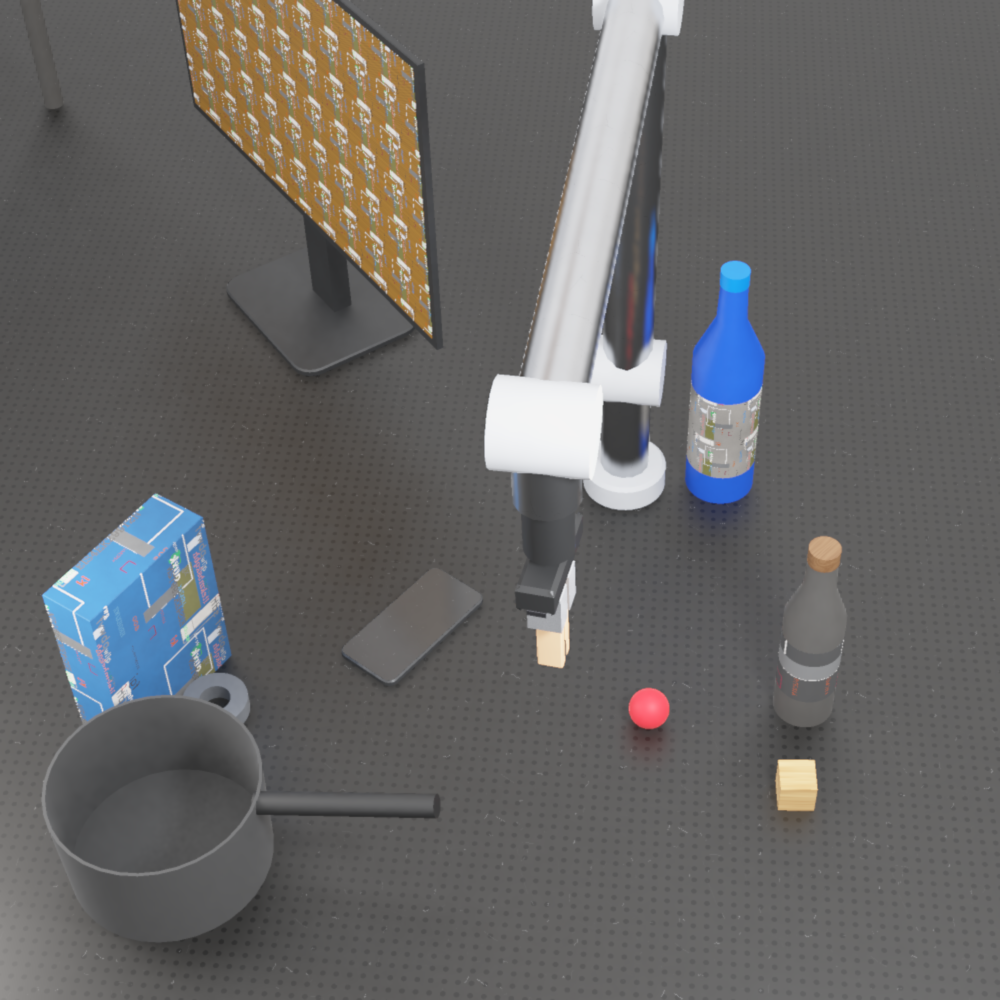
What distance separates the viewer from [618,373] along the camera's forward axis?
1.921 m

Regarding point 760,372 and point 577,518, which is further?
point 760,372

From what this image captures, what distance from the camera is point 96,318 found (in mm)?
2305

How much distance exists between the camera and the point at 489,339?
225.6cm

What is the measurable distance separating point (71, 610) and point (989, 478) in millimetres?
1027

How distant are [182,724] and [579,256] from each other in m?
0.650

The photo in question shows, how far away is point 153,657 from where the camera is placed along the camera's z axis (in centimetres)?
179.0

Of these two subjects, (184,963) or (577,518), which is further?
(184,963)

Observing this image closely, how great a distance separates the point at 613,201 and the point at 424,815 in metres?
0.559

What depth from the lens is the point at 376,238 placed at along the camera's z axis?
80.30 inches

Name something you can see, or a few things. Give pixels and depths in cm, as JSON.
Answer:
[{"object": "phone", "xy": [411, 626], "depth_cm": 192.5}, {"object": "cube", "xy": [796, 785], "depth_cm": 174.0}]

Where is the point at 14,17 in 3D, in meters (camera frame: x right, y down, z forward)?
(-0.746, -0.742, 2.814)

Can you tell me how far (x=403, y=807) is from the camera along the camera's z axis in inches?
63.42

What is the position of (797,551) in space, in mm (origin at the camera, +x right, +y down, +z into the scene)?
(324, 56, 1995)

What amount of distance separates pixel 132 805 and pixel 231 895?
0.553 feet

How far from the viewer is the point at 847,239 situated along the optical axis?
7.788 ft

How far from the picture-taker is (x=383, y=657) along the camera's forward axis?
74.69 inches

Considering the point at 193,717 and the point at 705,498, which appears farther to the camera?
the point at 705,498
